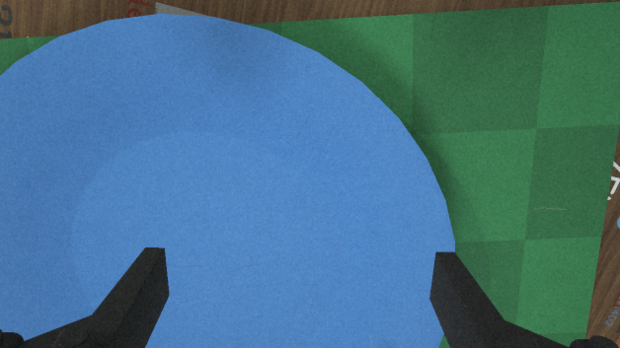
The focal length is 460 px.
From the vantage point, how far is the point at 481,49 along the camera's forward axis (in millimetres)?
189

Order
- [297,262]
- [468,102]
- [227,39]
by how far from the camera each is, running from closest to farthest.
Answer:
[227,39], [468,102], [297,262]

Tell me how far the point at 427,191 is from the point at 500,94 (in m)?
0.053

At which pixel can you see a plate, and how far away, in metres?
(216, 183), 0.206 metres

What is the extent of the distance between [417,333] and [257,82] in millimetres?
132

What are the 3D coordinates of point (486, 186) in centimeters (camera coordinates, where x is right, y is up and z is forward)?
(7.9, -0.6, 20.8)

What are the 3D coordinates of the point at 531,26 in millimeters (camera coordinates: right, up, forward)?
(89, 59, 185)

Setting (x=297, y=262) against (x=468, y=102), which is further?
(x=297, y=262)

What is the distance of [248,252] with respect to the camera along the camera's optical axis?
8.53 inches

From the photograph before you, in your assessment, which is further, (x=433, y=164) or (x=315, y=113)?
(x=433, y=164)

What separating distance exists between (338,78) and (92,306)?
0.166 metres

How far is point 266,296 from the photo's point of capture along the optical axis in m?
0.224

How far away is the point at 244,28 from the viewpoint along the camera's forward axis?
6.49 inches

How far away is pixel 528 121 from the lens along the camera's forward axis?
0.649 feet

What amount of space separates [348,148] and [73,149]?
4.63 inches

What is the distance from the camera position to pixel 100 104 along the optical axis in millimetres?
187

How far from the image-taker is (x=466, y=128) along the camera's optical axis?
199 millimetres

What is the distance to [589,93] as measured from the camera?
193 millimetres
